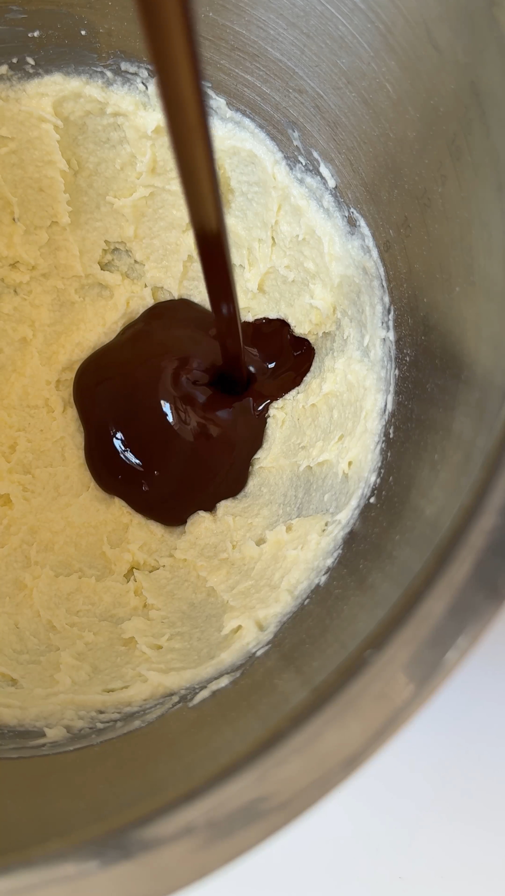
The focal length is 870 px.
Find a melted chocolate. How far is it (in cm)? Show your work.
Location: (181, 408)
Edges: (97, 481), (281, 320)
Apparent size = √((281 − 97)² + (481 − 320)²) = 244 px
Physical size ≈ 7.8 cm
Distance = focal length × physical size ÷ apparent size = 870 × 7.8 ÷ 244 = 27.8 cm
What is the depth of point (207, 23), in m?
0.275
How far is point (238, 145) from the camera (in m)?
0.295
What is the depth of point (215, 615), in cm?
27.5
